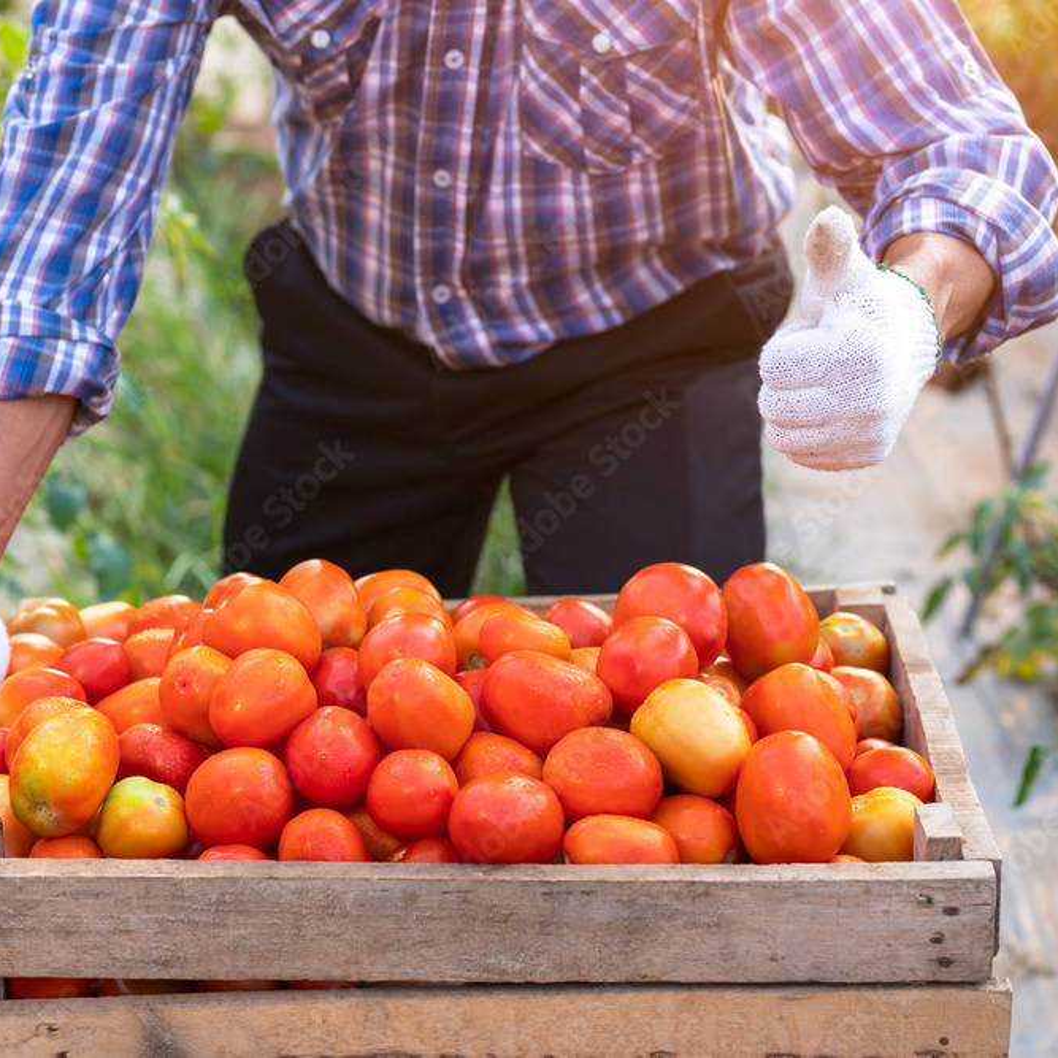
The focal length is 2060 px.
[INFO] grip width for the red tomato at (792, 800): 0.05 m
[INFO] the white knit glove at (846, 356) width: 0.09 m
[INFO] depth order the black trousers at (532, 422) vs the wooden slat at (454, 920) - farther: the black trousers
